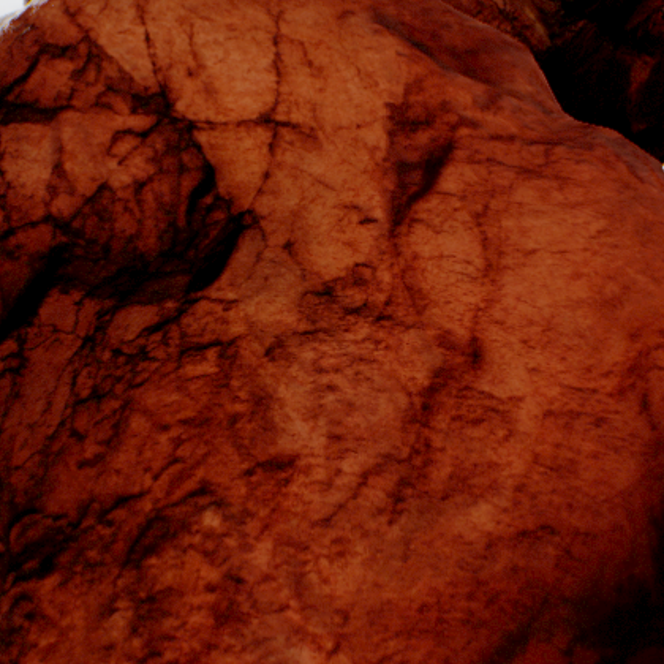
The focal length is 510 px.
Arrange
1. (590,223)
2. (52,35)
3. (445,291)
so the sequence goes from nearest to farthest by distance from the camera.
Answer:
(445,291), (590,223), (52,35)

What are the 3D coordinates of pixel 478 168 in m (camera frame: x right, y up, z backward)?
(2.26, 2.50, -7.71)

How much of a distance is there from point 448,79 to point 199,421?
6750mm

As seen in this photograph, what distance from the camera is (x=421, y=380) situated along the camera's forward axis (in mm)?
5989

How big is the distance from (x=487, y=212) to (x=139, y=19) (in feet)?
20.2

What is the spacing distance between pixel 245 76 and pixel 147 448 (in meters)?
5.77

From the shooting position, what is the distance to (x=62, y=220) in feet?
25.6

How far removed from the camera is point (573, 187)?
7.89 m

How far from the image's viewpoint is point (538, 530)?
226 inches

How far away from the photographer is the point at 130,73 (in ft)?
26.0

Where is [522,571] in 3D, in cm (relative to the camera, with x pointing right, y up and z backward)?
(214, -268, -553)

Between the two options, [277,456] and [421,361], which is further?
[421,361]

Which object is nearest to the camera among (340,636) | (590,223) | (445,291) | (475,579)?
(340,636)

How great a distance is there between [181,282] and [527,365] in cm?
476

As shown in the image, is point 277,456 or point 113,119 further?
point 113,119

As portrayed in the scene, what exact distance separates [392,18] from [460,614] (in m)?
9.13

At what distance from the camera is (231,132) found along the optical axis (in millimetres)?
7779

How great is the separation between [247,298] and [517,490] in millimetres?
4042

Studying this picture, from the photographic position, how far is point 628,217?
7839 mm

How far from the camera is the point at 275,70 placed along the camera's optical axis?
316 inches

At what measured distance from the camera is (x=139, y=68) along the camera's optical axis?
7.93m

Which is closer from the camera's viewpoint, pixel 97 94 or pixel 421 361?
pixel 421 361

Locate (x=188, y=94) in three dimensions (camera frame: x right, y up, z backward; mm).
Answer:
(-2165, 3627, -7874)
